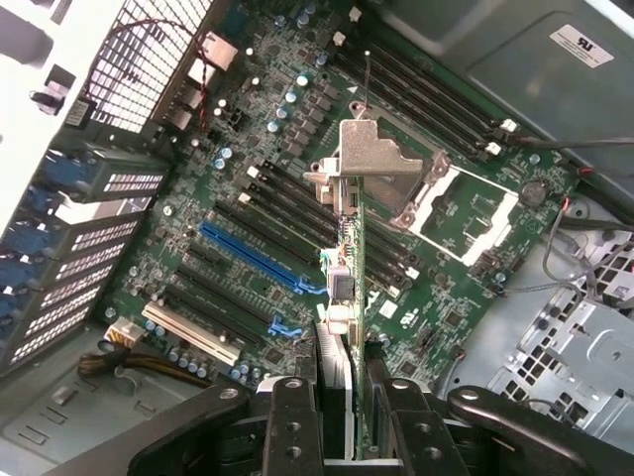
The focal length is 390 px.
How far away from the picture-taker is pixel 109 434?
0.24 meters

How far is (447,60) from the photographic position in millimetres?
297

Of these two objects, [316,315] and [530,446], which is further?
[316,315]

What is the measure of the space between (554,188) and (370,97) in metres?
0.17

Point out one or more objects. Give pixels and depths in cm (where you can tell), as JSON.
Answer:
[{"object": "gpu", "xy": [351, 252]}, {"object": "silver metal bracket", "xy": [373, 164], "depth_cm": 12.3}]

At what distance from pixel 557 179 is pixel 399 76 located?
15.7 centimetres

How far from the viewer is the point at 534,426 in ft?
0.29

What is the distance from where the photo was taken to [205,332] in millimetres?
325

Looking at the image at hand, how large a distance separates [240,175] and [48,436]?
0.21m

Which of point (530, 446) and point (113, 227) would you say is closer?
point (530, 446)

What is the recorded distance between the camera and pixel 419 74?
0.30 meters

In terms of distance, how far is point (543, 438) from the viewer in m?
0.08

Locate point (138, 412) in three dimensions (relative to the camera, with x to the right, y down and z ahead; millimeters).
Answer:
(-125, 119, 271)

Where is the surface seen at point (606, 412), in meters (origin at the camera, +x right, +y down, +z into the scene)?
(0.202, 0.117, 0.268)

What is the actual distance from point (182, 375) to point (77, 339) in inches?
3.36

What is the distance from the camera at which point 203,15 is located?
0.843 feet

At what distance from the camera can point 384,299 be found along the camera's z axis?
0.33m

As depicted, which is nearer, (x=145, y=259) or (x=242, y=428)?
(x=242, y=428)
